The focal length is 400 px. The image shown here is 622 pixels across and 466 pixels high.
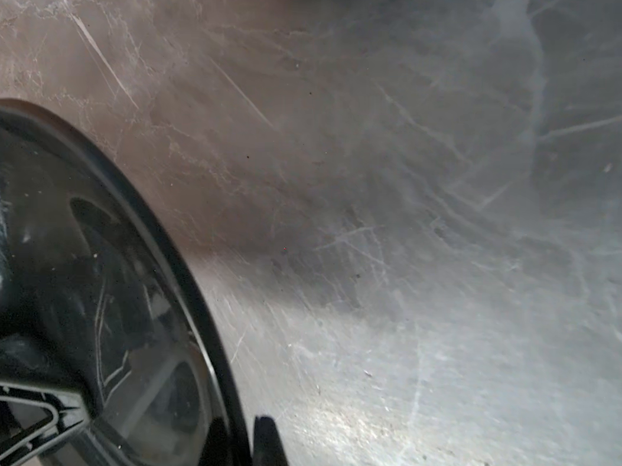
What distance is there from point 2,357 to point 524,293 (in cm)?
21.1

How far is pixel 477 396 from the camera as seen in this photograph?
0.170 metres

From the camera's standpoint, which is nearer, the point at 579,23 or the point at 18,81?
the point at 579,23

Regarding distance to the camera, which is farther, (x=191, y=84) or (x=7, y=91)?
(x=7, y=91)

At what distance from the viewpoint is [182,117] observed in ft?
0.810

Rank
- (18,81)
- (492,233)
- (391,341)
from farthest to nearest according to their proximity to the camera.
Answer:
(18,81) → (391,341) → (492,233)

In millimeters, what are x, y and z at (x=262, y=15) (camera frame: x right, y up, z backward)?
(-27, 110, -207)

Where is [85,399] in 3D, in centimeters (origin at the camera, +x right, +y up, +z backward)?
(-8.7, -6.1, -14.4)

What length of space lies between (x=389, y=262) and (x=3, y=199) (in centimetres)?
15.5

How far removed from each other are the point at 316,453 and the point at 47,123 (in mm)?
192

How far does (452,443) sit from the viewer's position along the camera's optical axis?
17.7cm

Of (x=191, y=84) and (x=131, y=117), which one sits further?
(x=131, y=117)

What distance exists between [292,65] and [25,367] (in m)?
0.180

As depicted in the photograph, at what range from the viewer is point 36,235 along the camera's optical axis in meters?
0.129

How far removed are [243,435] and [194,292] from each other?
0.030 m

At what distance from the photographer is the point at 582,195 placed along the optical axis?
0.148 meters

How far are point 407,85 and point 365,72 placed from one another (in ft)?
0.068

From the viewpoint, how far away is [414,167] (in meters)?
0.174

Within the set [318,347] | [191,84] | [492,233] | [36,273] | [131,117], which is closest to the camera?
[36,273]

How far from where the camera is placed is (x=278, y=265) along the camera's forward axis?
0.215 m

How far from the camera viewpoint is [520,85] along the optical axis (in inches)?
6.02

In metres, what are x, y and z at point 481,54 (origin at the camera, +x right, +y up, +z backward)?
(0.061, 0.063, -0.158)

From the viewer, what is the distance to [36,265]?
137 mm
